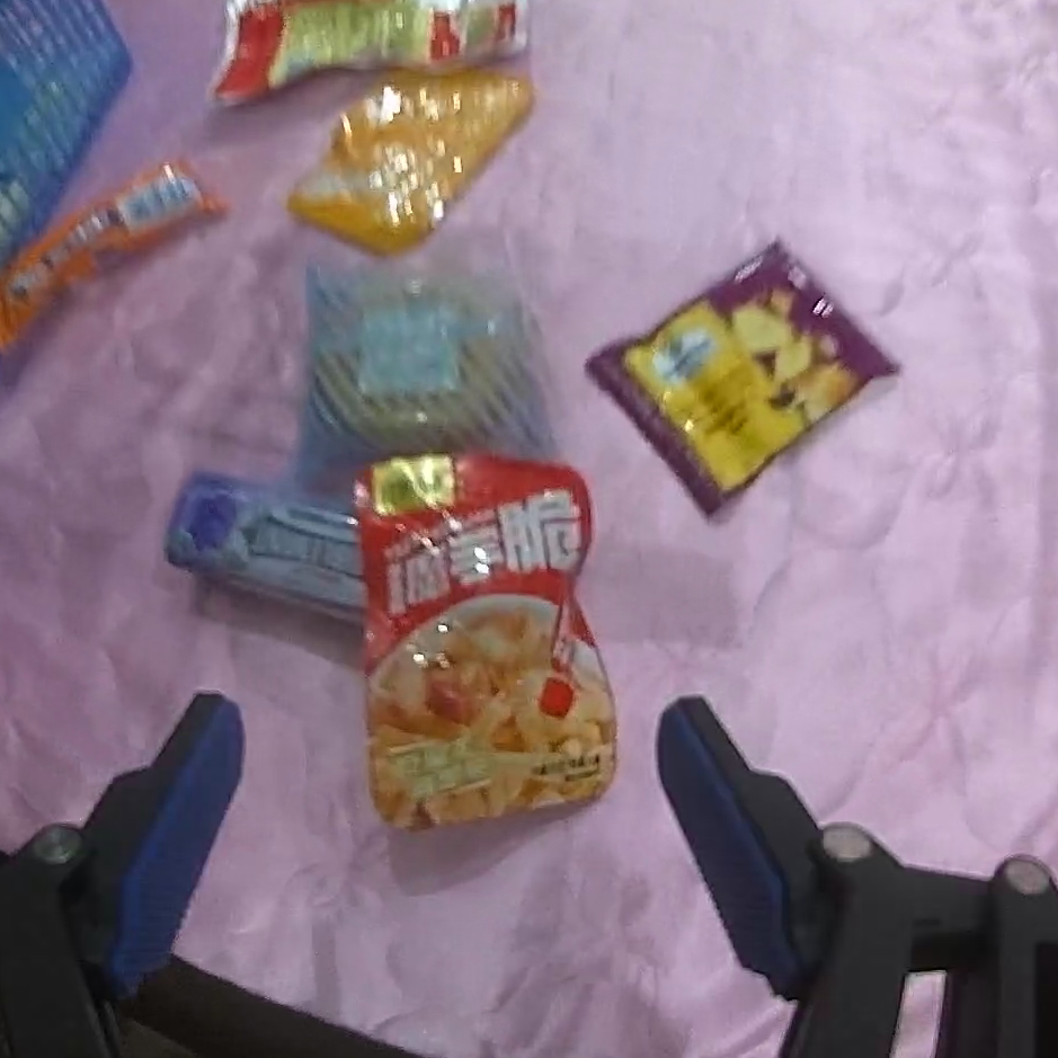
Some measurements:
Quick check: width of the red-orange packet at 491,701 in centimeters? -> The width of the red-orange packet at 491,701 is 5.5 centimetres.
length the red-orange packet at 491,701 please
[centimeters] -> The longest visible dimension of the red-orange packet at 491,701 is 8.9 centimetres.
